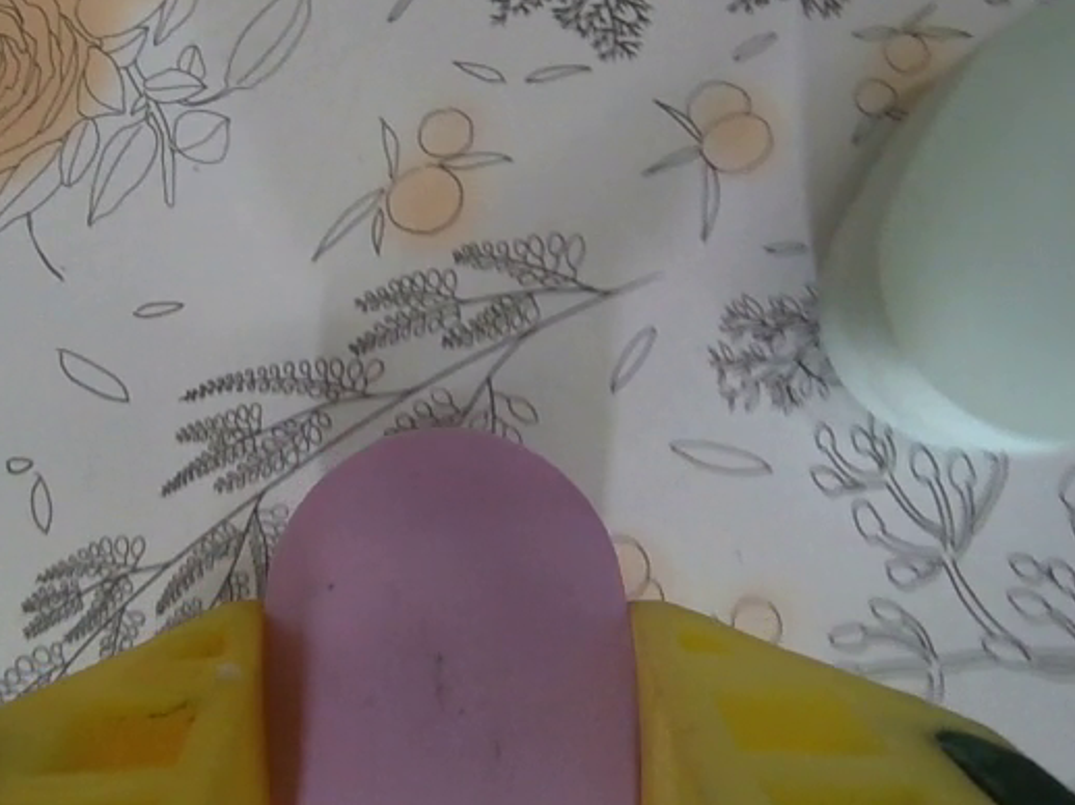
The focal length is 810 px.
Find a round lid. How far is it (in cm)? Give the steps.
Pixel: (990, 227)
Edge pixels: (988, 44), (988, 422)
Span in pixels = 422 - 44 = 378 px
Physical span ≈ 4.7 cm
Distance from the camera = focal length × physical span / span in pixels = 810 × 4.7 / 378 = 10.1 cm
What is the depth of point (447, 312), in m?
0.119
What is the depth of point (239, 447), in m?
0.117
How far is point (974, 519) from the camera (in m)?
0.112
